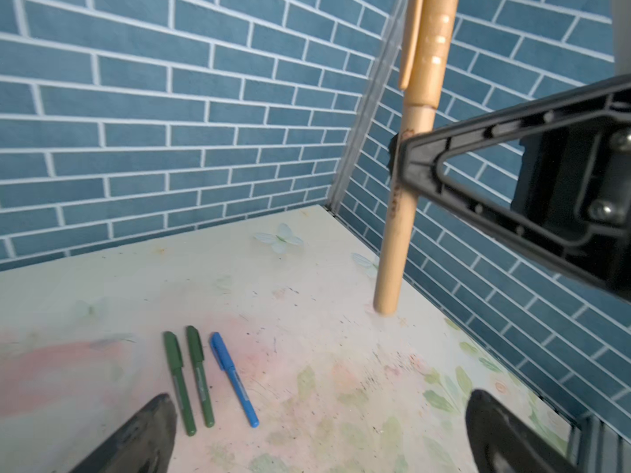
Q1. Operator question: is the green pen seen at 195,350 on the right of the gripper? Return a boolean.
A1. false

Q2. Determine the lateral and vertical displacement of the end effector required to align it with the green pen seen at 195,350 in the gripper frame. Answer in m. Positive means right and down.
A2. [-0.170, 0.242]

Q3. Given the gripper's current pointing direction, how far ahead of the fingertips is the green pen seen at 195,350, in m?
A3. 0.250

